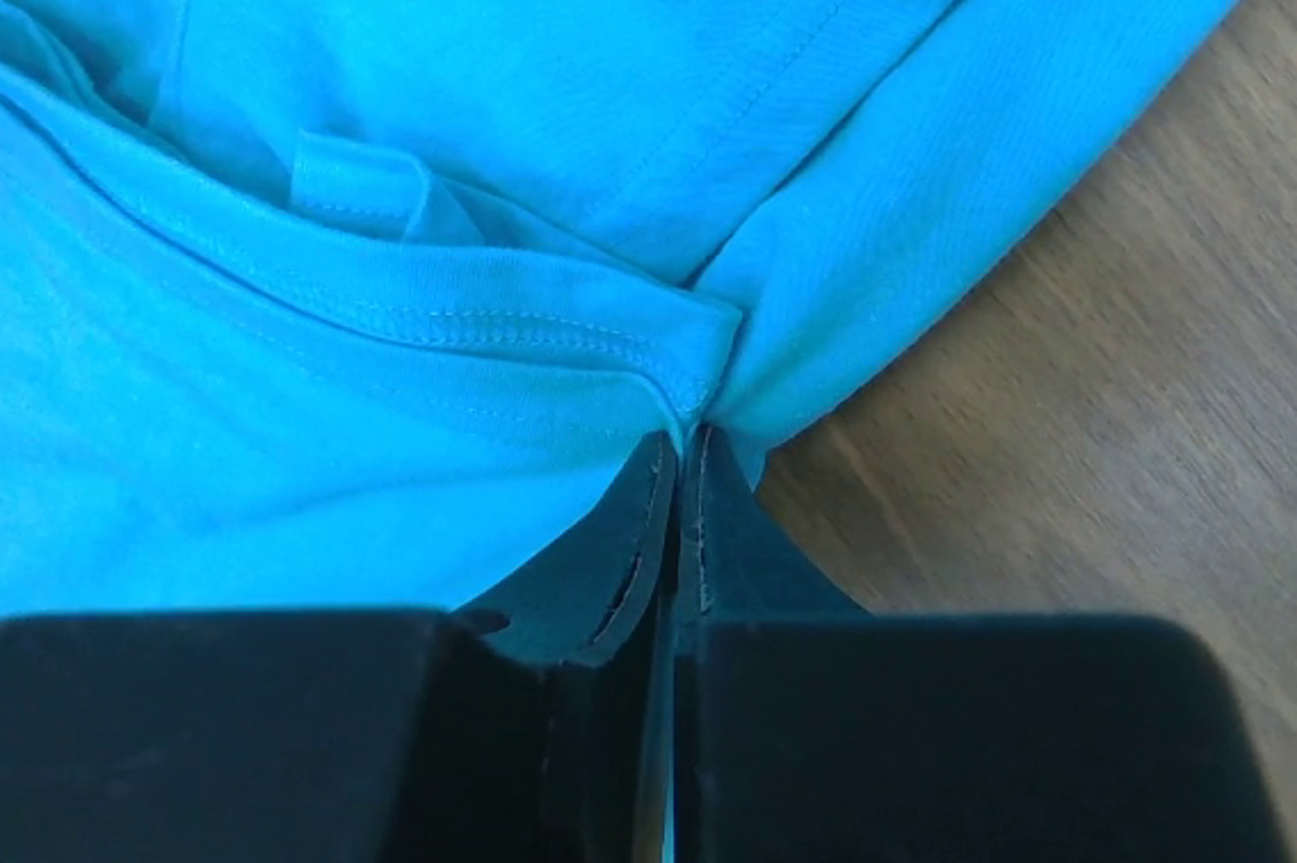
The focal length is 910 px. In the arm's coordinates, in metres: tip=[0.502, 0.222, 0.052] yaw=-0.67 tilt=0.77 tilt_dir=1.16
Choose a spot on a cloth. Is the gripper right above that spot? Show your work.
Cloth: pixel (457, 140)
Spot straight below the gripper: (692, 447)
Gap right in the image ≈ -0.040 m
Gap up in the image ≈ 0.052 m
Image right, in the arm's axes = (cos(yaw), sin(yaw)) = (cos(-0.67), sin(-0.67)) = (0.784, -0.621)
Image up, in the arm's axes = (-sin(yaw), cos(yaw)) = (0.621, 0.784)
Move = gap right · image right + gap up · image up = -0.040 · (0.784, -0.621) + 0.052 · (0.621, 0.784) = (0.001, 0.066) m
Goal = tip + move = (0.502, 0.222) + (0.001, 0.066) = (0.503, 0.288) m
Distance to move = √(0.001² + 0.066²) = 0.066 m
Lined up (within 0.02 m)? 0.066 ≥ 0.02, so no
